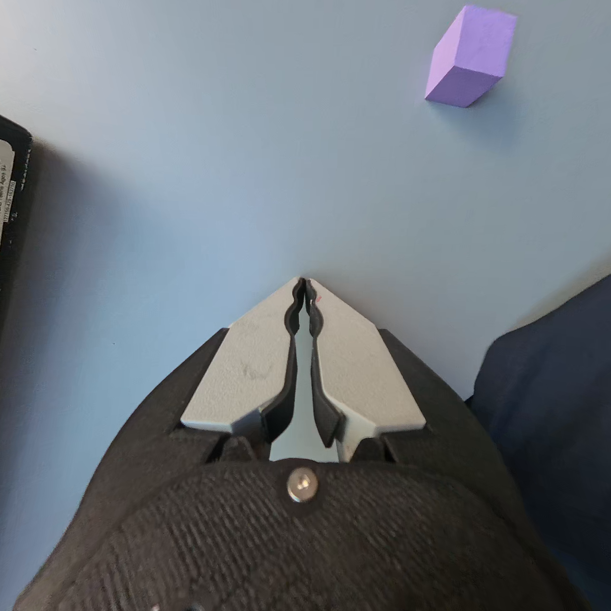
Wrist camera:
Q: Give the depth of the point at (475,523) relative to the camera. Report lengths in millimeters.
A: It's about 45 millimeters away.
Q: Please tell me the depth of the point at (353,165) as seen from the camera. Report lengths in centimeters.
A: Depth: 14.6 centimeters.
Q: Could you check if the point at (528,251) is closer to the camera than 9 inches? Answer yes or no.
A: yes
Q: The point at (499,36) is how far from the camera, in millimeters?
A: Roughly 117 millimeters.
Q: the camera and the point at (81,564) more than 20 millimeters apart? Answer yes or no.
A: yes
